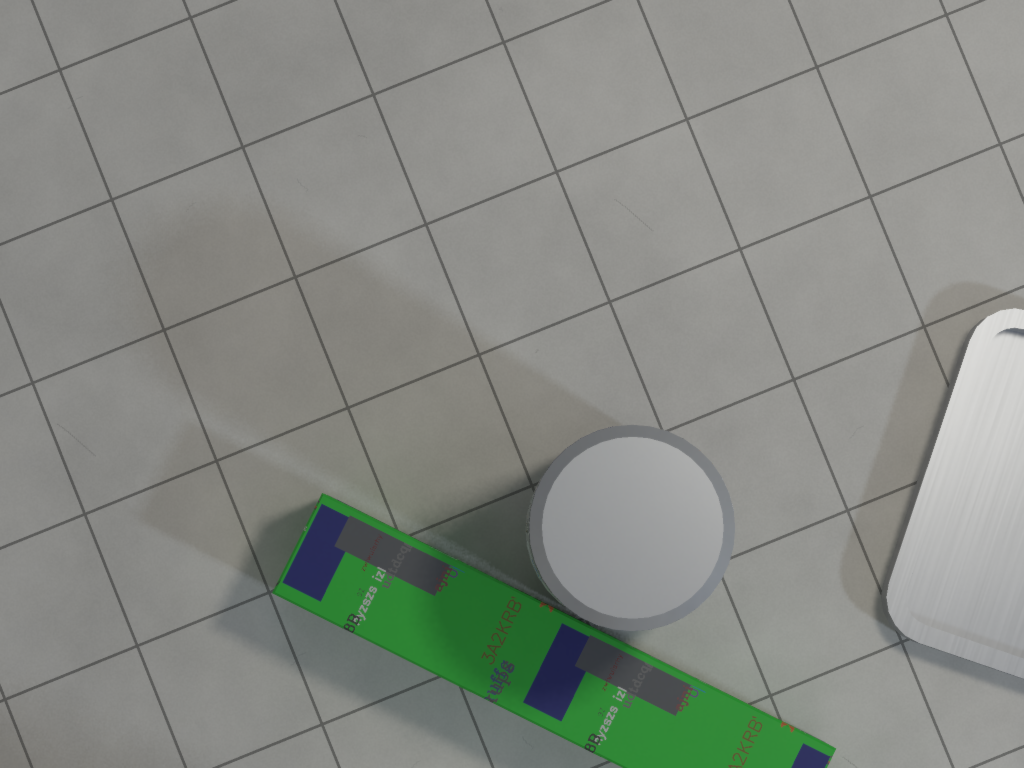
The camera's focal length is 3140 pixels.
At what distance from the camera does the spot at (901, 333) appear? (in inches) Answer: 44.4
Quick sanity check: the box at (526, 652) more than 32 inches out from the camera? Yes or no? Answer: yes
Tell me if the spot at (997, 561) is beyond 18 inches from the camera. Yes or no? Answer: yes
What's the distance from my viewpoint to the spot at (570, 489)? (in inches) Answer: 39.4
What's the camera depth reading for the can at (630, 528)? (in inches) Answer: 39.4
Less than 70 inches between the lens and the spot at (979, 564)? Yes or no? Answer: yes
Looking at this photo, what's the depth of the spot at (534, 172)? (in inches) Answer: 44.4
